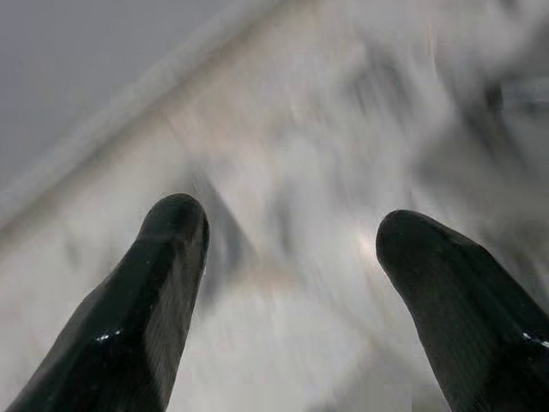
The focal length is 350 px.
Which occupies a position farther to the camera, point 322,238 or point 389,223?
point 322,238

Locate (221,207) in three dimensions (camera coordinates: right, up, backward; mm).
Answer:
(-125, -3, -789)

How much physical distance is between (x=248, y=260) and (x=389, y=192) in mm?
347

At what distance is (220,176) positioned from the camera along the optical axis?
0.825 metres

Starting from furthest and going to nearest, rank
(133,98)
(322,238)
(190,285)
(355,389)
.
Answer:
(133,98)
(322,238)
(355,389)
(190,285)

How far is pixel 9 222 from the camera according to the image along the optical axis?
834 mm

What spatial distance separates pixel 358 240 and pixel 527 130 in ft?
1.657

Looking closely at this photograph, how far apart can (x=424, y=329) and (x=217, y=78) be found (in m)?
0.966

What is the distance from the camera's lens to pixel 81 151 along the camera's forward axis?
2.787 ft

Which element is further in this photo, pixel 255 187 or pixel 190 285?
pixel 255 187

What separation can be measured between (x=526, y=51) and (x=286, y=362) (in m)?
0.940

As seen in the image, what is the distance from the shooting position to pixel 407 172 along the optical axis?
31.48 inches

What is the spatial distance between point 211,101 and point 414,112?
20.37 inches

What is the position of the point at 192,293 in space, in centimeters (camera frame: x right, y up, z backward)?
(-2.1, -2.2, -8.7)

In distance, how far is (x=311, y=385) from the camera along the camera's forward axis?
620 millimetres

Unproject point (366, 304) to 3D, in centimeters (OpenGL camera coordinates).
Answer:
(17.1, -18.7, -66.2)

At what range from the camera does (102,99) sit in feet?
2.692

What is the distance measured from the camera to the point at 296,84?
906 millimetres

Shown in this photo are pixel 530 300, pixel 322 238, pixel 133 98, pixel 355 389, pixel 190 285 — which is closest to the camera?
pixel 530 300

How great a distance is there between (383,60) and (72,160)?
828mm

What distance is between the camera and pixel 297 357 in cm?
64.1

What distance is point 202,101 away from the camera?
36.31 inches

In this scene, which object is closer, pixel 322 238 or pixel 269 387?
pixel 269 387
